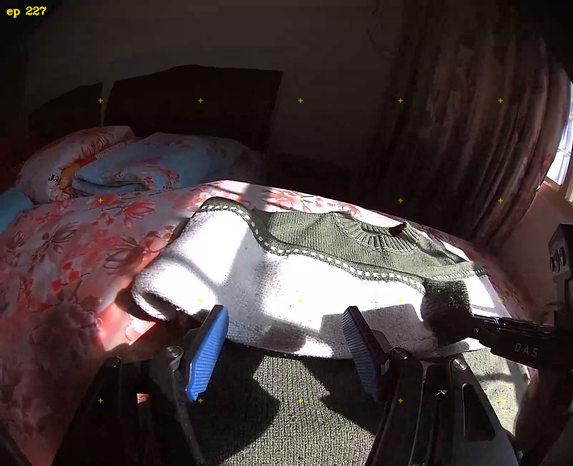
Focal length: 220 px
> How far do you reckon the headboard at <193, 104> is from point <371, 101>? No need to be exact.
4 ft
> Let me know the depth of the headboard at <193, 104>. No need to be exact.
4 ft
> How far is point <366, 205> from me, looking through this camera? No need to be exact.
5 ft
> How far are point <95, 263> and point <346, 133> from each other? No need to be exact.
5 ft
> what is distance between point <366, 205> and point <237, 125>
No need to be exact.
3 ft
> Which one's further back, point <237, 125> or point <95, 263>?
point <237, 125>
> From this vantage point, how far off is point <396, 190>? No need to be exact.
4 ft
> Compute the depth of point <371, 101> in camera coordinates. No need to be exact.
4 ft
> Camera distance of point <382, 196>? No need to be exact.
4 ft
